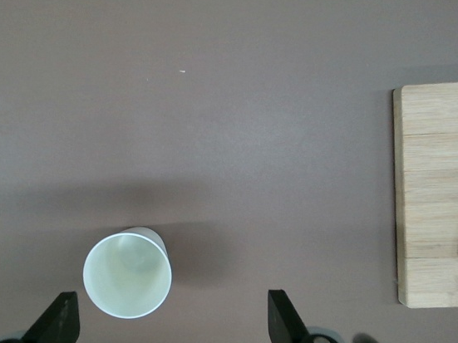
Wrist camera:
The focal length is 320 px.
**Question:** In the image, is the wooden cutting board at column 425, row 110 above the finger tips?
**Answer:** yes

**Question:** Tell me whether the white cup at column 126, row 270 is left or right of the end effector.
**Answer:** left

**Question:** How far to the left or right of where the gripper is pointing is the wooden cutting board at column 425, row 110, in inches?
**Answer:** right 10 in

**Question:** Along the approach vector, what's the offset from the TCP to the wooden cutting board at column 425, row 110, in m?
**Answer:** 0.18 m

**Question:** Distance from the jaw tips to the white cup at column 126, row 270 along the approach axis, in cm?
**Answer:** 18 cm

